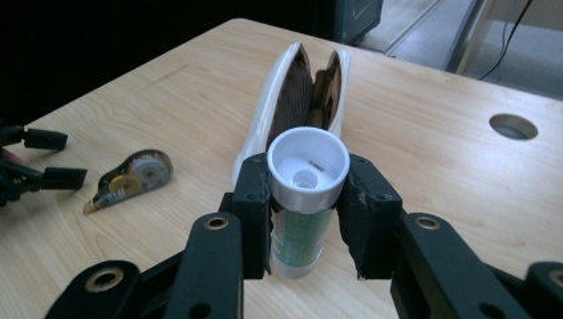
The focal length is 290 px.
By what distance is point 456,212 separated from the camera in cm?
27.4

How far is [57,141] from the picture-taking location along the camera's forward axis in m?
0.362

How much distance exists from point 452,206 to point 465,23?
152.8cm

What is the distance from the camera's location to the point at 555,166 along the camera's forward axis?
30.2 cm

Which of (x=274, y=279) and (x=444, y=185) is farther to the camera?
(x=444, y=185)

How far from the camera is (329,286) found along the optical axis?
9.27 inches

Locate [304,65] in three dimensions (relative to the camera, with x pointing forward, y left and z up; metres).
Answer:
(0.326, -0.027, 0.106)

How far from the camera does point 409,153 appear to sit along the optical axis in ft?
1.079

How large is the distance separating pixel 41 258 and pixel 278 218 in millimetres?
290

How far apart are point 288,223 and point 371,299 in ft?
0.554

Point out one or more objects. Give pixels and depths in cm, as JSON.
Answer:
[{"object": "open pencil case", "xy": [302, 100], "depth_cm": 30.9}]

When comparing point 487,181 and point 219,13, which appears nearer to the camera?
point 487,181

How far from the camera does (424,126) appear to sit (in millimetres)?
358

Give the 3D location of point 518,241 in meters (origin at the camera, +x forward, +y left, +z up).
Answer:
(0.250, -0.208, -0.072)

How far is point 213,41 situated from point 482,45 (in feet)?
5.821

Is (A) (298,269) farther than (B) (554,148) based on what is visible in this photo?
No

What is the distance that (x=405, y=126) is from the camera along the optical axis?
0.360 metres

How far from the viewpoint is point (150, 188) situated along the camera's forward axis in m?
0.313
